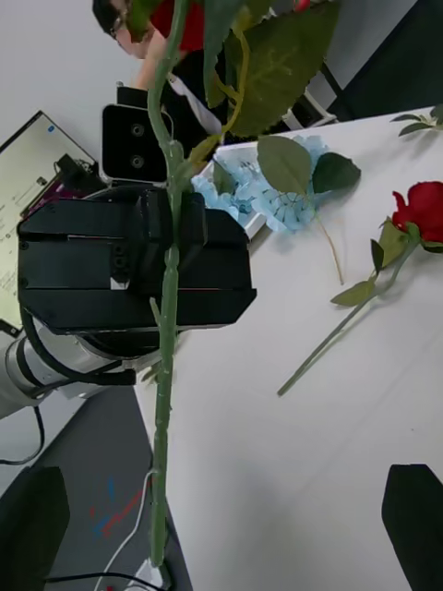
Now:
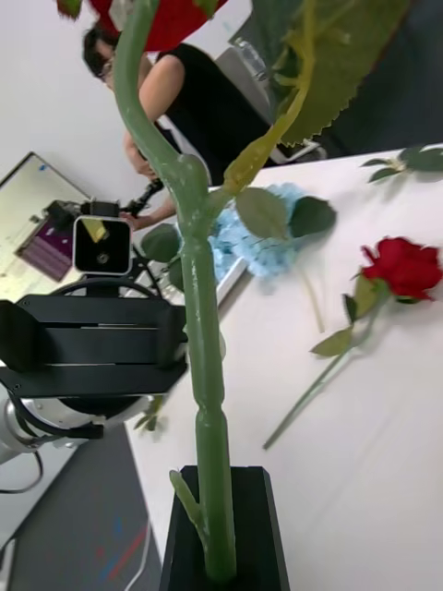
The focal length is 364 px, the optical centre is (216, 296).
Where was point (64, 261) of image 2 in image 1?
hidden
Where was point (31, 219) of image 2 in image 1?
[38, 180]
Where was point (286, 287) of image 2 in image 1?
[305, 243]
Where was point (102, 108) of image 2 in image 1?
[115, 69]
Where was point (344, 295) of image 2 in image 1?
[372, 241]
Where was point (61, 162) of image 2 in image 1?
[70, 124]
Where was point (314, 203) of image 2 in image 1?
[337, 160]
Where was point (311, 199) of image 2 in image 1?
[335, 156]
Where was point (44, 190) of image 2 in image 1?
[53, 152]
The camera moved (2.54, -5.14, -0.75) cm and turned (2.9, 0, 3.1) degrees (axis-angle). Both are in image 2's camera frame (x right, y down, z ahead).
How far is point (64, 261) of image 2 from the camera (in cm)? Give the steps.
Match in image 1: hidden, so can't triangulate
Depth by eye ≈ 208.9 cm
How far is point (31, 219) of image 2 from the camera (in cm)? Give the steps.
Match in image 1: (38, 180)
Lens distortion: small
With the camera's turn undone = (38, 180) rotated by (-2.9, 0, -3.1) degrees = (35, 210)
Parallax in y = 210 - 219 = -9 px, too small to triangulate
Depth by eye ≈ 203.2 cm
